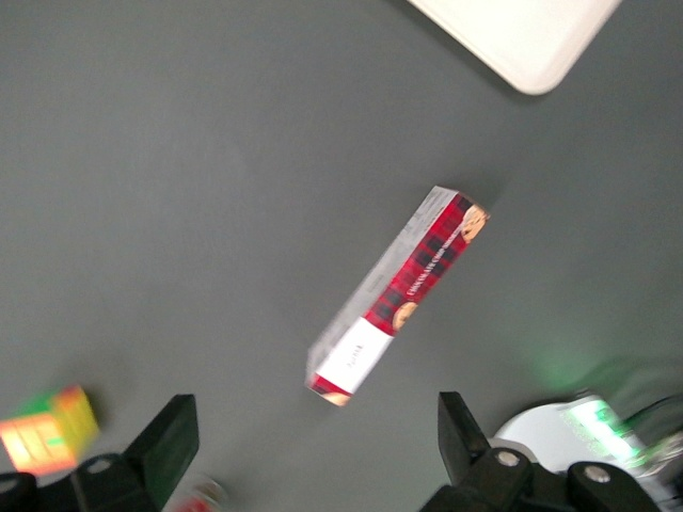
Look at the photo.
To slide the tray @ 523,36 away from the centre of the photo, which side of it should you push on, right or left?
a. left
b. right
=> a.
In a 1x2 grid whose cells are indexed by increasing x, which cell contains the tray @ 523,36, column 0 or column 1?
a. column 1
b. column 0
=> a.
